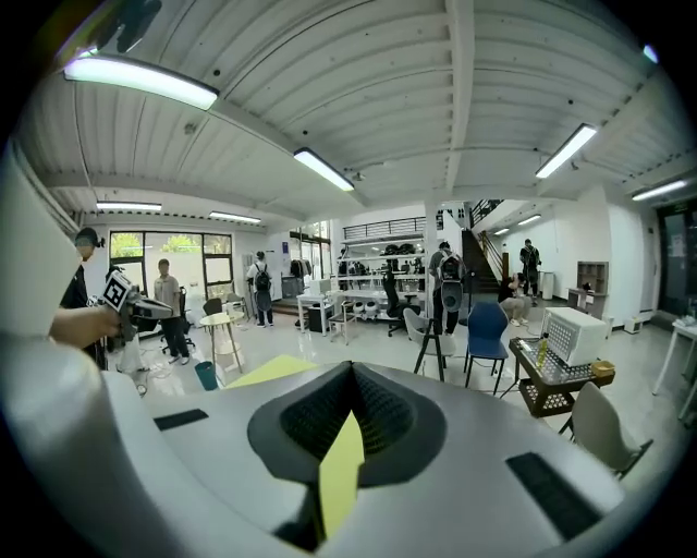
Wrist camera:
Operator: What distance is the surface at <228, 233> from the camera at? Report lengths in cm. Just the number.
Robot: 511
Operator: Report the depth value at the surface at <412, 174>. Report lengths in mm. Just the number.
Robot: 3083
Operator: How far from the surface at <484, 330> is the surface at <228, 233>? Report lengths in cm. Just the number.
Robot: 743
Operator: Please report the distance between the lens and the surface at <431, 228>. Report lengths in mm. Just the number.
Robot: 3770
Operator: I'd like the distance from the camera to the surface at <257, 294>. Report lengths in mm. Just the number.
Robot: 3941
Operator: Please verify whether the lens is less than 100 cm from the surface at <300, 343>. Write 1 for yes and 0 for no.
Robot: 0
